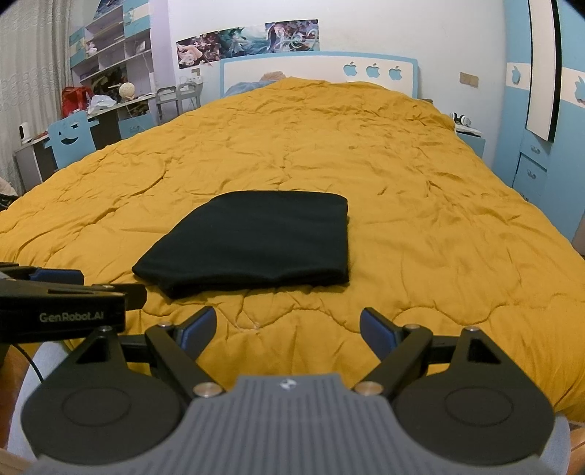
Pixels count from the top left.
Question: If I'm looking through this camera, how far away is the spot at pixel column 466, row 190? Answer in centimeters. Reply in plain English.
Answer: The distance between the lens and the spot at pixel column 466, row 190 is 51.0 cm.

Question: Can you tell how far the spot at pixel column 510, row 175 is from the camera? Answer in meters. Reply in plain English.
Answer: The distance from the camera to the spot at pixel column 510, row 175 is 1.542 m.

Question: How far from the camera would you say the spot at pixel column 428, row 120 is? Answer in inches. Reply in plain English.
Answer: The z-distance from the camera to the spot at pixel column 428, row 120 is 48.8 in.

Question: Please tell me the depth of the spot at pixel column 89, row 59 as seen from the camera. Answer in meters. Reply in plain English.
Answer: In camera coordinates, the spot at pixel column 89, row 59 has a depth of 1.695 m.

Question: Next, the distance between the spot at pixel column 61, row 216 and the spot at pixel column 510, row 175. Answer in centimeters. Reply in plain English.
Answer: The spot at pixel column 510, row 175 lies at a distance from the spot at pixel column 61, row 216 of about 250.5 cm.

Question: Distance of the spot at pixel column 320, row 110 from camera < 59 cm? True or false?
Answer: false

